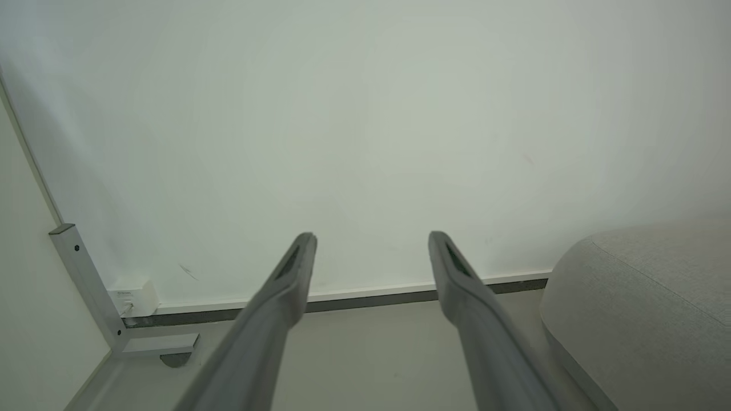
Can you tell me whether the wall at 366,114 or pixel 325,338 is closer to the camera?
It looks like the wall at 366,114 is nearer.
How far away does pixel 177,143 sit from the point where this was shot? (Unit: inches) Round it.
Looks like 23 inches.
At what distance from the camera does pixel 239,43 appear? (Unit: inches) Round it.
It's about 21 inches away.
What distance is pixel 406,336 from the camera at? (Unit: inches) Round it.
Estimated at 29 inches.
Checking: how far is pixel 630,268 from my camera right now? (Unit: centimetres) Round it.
46 centimetres or so.
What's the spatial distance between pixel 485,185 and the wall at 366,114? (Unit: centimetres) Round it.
Somewhere around 36 centimetres.
